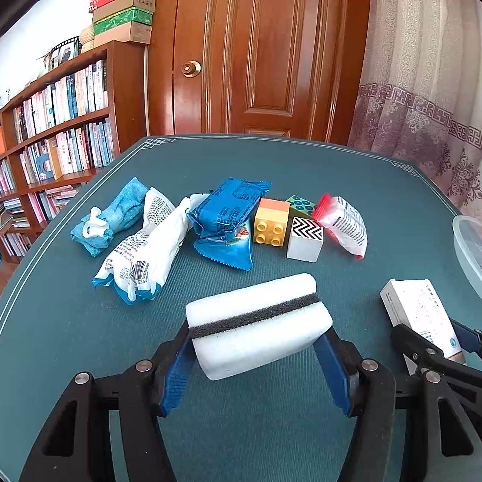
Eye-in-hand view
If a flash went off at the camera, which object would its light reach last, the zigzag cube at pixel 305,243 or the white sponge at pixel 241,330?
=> The zigzag cube.
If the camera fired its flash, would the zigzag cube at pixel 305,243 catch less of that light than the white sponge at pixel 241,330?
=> Yes.
